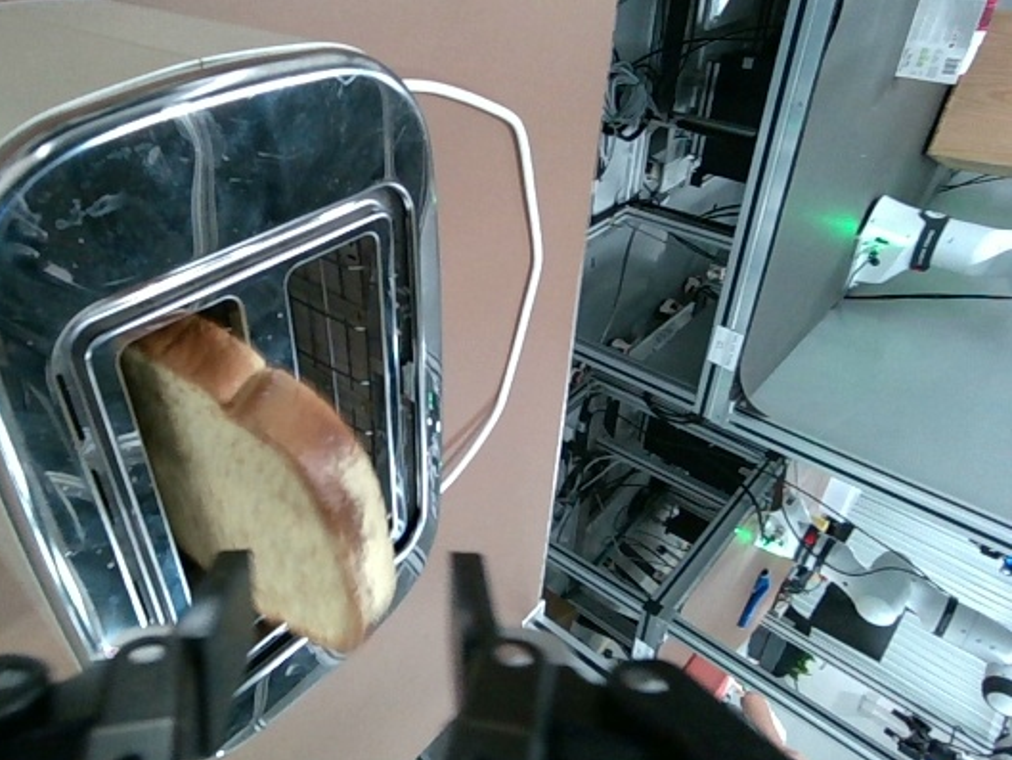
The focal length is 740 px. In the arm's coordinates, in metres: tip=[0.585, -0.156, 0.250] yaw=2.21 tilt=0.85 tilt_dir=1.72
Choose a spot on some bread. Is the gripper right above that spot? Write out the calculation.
Bread: at (257, 464)
Going straight down, the gripper lands at: (225, 490)
Offset right in the picture ≈ 0.003 m
Offset up in the picture ≈ 0.013 m
Picture right, in the arm's axes = (cos(yaw), sin(yaw)) = (cos(2.21), sin(2.21)) = (-0.597, 0.803)
Picture up, in the arm's axes = (-sin(yaw), cos(yaw)) = (-0.803, -0.597)
Move = offset right × picture right + offset up × picture up = 0.003 × (-0.597, 0.803) + 0.013 × (-0.803, -0.597) = (-0.012, -0.005) m
Target = tip + move = (0.585, -0.156) + (-0.012, -0.005) = (0.573, -0.161) m
Distance to move = √((-0.012)² + (-0.005)²) = 0.013 m
Lined up (within 0.02 m)? 0.013 < 0.02, so yes
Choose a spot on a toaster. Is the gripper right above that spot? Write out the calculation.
Toaster: at (44, 178)
Going straight down, the gripper lands at: (225, 490)
Offset right in the picture ≈ -0.020 m
Offset up in the picture ≈ 0.084 m
Picture right, in the arm's axes = (cos(yaw), sin(yaw)) = (cos(2.21), sin(2.21)) = (-0.597, 0.803)
Picture up, in the arm's axes = (-sin(yaw), cos(yaw)) = (-0.803, -0.597)
Move = offset right × picture right + offset up × picture up = -0.020 × (-0.597, 0.803) + 0.084 × (-0.803, -0.597) = (-0.056, -0.066) m
Target = tip + move = (0.585, -0.156) + (-0.056, -0.066) = (0.529, -0.222) m
Distance to move = √((-0.056)² + (-0.066)²) = 0.087 m
Lined up (within 0.02 m)? 0.087 ≥ 0.02, so no
